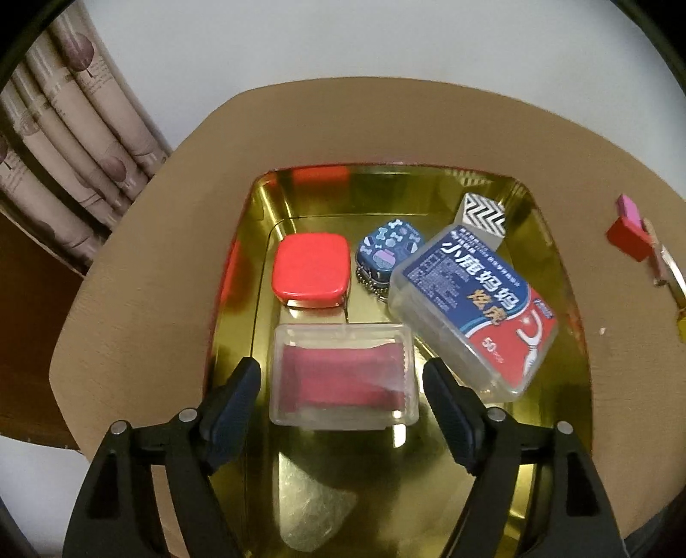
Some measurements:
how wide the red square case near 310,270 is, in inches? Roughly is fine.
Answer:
2
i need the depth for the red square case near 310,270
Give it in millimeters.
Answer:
154
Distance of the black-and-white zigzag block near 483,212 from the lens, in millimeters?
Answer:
150
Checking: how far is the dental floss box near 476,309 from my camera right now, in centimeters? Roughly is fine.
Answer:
12
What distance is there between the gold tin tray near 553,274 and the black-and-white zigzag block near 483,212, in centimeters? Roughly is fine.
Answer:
6
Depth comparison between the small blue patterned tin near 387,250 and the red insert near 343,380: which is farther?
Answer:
small blue patterned tin
